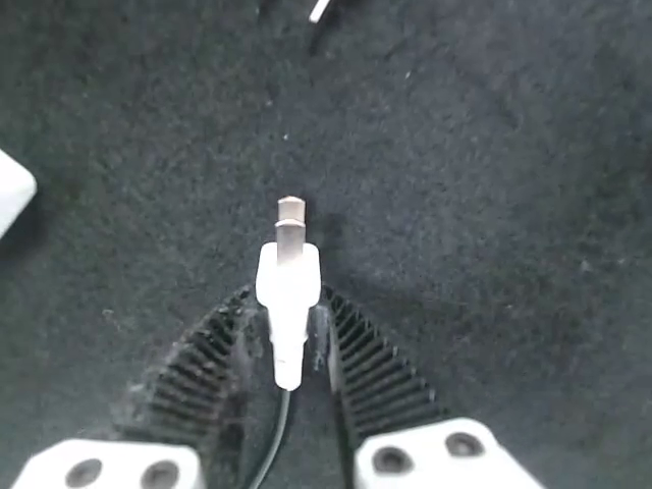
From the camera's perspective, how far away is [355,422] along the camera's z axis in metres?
0.08

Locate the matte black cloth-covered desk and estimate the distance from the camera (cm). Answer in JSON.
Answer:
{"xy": [488, 153], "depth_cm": 11.0}

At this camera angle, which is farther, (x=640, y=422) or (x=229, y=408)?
(x=640, y=422)

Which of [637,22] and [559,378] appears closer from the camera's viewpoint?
[637,22]

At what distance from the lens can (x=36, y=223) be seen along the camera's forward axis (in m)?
0.11

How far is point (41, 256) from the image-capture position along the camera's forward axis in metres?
0.12

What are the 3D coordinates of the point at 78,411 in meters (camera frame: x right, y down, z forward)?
(-0.070, 0.050, 0.134)

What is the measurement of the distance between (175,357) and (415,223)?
6.4 cm

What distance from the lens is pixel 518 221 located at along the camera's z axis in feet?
0.38

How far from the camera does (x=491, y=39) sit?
101mm

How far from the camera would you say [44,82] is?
0.10 metres

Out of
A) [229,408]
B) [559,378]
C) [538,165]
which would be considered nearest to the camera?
[229,408]

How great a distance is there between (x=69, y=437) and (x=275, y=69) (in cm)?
12.1

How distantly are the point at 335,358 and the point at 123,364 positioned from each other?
6.5 centimetres

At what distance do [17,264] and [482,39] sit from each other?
4.87 inches

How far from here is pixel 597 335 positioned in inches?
5.03

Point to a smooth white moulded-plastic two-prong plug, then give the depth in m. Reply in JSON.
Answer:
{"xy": [290, 273], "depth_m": 0.105}

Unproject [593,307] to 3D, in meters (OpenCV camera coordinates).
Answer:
(0.073, 0.019, 0.125)

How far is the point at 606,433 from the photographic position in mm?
140
